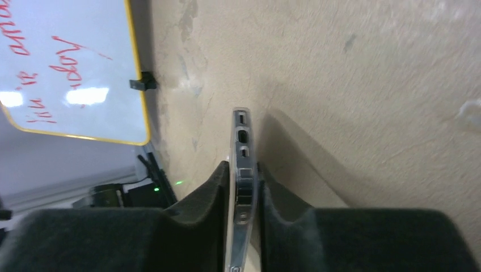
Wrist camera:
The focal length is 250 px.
I need to know whether the phone is less than 1.3 cm from the hand's fingertips.
Answer: Nope
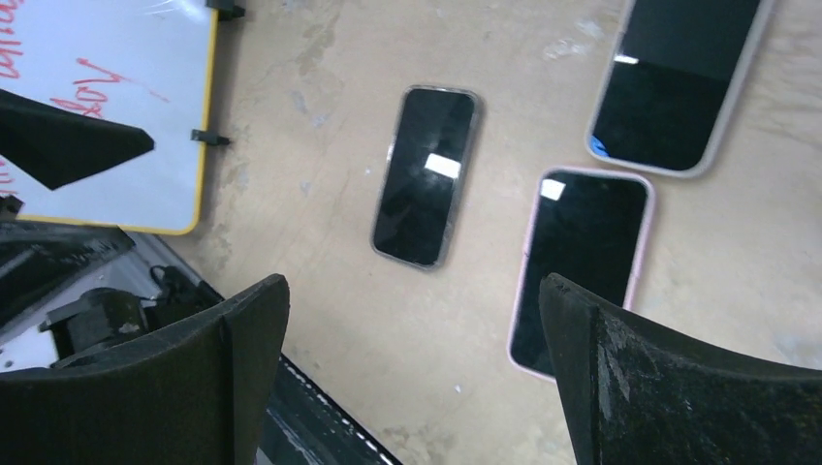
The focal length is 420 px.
I need to know whether the black phone near <429, 150> is less than 11 cm from the hand's fingertips.
Answer: Nope
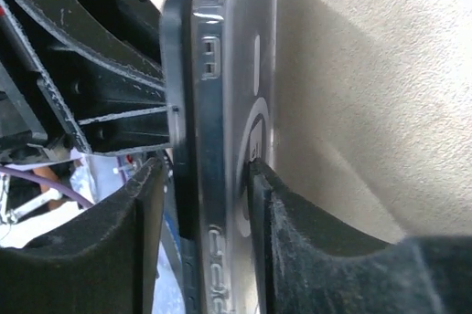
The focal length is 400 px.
I need to know whether the phone is less than 9 cm from the hand's fingertips.
Answer: Yep
